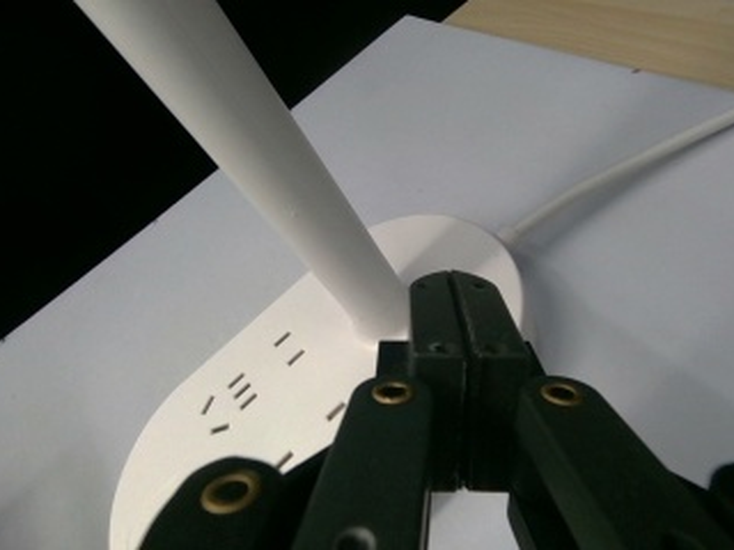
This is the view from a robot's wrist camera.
Question: From where this photo was taken, how far away is the surface at (686, 182)?
Answer: approximately 8.0 inches

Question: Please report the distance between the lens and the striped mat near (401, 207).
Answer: This photo doesn't show any striped mat.

